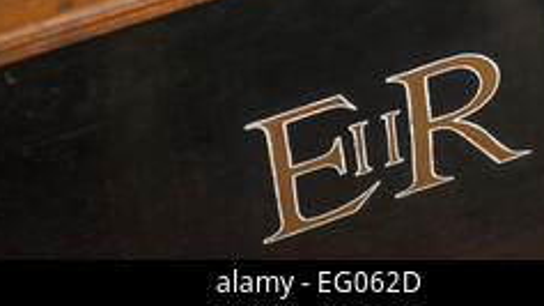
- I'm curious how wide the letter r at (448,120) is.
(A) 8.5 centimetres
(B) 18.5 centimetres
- A
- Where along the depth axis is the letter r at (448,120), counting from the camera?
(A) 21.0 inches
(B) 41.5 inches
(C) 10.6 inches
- B
